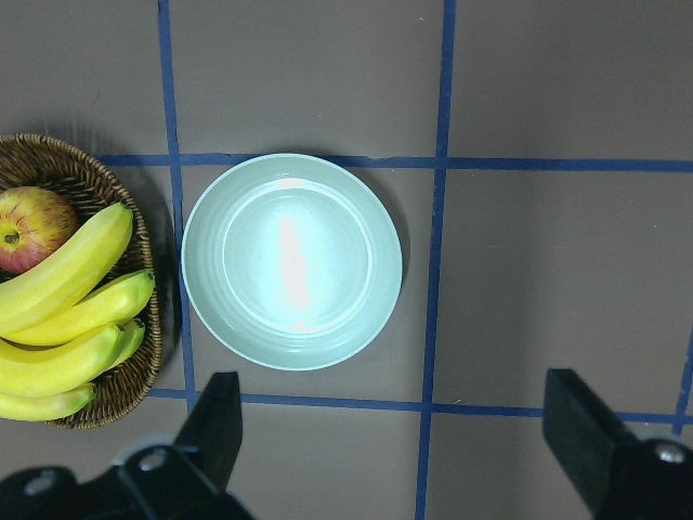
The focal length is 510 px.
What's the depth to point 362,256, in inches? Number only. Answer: 18.0
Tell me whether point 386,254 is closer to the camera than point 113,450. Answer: Yes.
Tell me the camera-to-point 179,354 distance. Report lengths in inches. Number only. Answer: 19.9
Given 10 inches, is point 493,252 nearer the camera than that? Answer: No.
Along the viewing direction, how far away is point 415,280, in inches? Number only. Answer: 18.4
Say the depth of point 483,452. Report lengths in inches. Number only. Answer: 19.9
